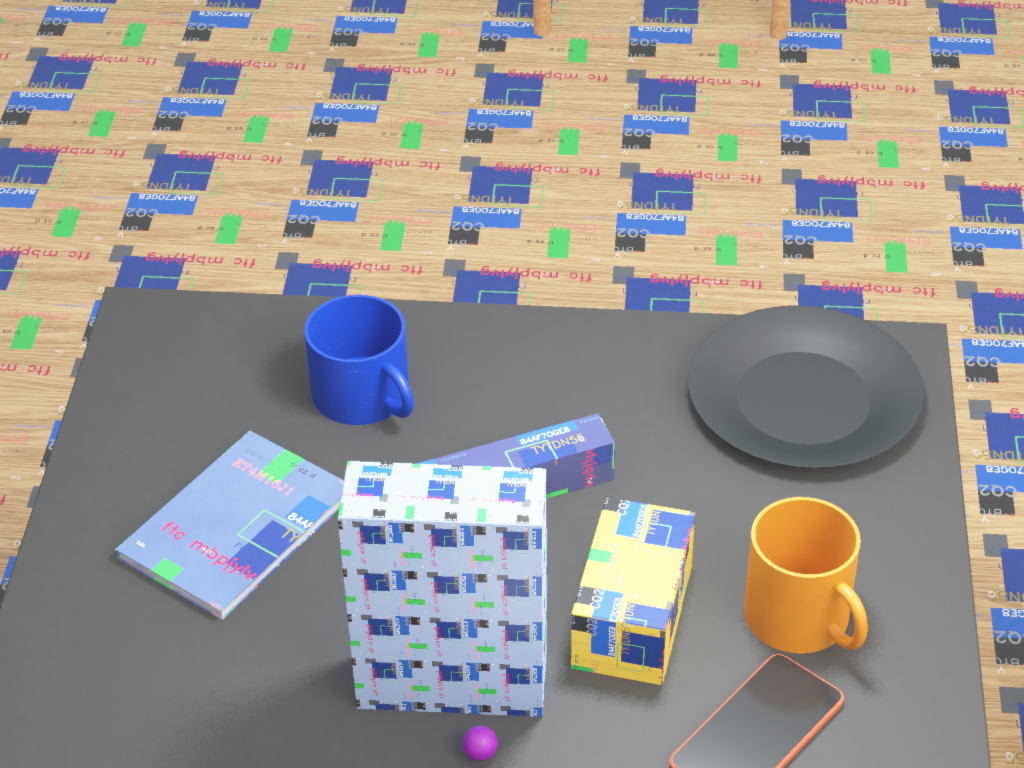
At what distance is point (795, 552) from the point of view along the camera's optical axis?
68.75 inches

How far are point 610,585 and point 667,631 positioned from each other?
0.190 ft

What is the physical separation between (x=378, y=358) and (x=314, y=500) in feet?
0.45

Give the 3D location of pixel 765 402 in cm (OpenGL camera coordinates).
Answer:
(22.7, -1.7, -191.0)

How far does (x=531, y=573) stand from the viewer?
1547 millimetres

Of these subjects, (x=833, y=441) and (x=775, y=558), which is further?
(x=833, y=441)

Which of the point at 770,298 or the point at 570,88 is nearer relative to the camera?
the point at 770,298

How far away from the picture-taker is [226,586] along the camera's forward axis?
1751 mm

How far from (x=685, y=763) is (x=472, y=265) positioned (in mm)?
1490

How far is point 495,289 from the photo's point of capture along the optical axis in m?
2.99

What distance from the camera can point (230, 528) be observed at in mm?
1797

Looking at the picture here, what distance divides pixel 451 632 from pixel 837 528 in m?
0.33

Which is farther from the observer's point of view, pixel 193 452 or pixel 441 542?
pixel 193 452

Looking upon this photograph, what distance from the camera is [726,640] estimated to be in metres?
1.72

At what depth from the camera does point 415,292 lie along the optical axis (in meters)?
2.99

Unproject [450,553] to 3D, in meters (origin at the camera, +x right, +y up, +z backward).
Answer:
(-0.044, -0.122, -1.538)

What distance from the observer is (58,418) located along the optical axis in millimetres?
2812
